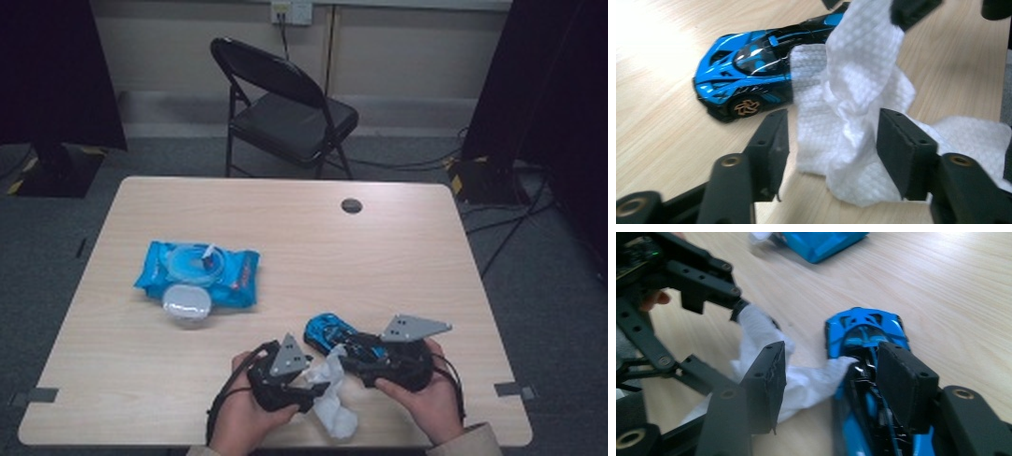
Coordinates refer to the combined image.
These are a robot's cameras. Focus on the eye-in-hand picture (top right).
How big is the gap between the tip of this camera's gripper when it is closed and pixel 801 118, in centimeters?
2.1

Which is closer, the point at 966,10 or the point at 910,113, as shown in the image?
the point at 910,113

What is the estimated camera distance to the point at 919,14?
0.278 ft

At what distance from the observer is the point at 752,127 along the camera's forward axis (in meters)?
0.143

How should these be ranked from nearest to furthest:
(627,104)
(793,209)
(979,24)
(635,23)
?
(793,209)
(627,104)
(635,23)
(979,24)

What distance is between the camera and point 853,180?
9.9cm

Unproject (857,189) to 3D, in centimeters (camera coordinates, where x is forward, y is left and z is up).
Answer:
(10.0, -2.1, -3.8)

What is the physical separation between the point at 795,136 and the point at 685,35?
0.158m

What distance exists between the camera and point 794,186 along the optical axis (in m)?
0.122

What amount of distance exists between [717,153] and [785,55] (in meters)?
0.080

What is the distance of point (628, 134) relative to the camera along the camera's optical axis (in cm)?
13.6

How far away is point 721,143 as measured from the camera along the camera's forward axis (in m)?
0.136

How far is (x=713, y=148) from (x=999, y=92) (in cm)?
23.5

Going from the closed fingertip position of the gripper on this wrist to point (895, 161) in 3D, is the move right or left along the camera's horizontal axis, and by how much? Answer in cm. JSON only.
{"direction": "right", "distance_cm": 2.2}

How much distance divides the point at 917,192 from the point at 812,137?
61mm

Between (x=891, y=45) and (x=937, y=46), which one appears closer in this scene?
(x=891, y=45)

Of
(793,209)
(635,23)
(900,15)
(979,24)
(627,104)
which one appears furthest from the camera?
(979,24)

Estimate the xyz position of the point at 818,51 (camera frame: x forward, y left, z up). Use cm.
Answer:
(13.6, -0.3, 4.1)

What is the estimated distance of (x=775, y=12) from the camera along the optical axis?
0.738 ft

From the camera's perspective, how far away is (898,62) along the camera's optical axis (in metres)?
0.189

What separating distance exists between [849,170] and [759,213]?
58mm

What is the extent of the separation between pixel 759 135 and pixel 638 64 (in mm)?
170

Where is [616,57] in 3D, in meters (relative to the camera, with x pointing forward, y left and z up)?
(0.175, 0.172, 0.048)

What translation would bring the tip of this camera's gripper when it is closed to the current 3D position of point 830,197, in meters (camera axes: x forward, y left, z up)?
(0.006, 0.000, -0.044)

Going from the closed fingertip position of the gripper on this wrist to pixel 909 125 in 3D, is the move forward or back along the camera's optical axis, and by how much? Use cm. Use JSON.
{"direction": "back", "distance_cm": 3.2}

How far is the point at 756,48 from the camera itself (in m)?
0.155

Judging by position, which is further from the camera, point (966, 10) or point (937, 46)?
point (966, 10)
